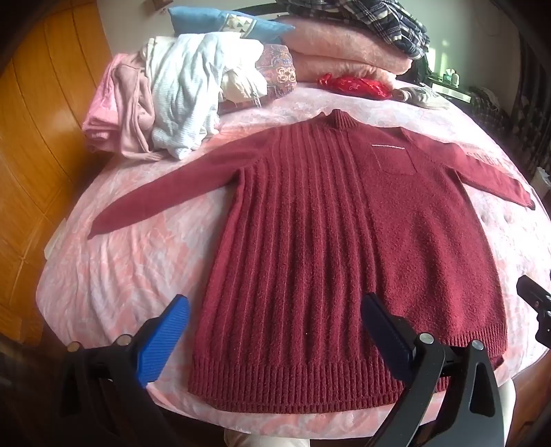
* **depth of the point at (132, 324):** 25 centimetres
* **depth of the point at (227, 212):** 34 centimetres
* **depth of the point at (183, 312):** 10 centimetres
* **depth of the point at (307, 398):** 17 centimetres
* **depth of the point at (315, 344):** 21 centimetres
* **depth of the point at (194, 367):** 20 centimetres
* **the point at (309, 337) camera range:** 21 centimetres
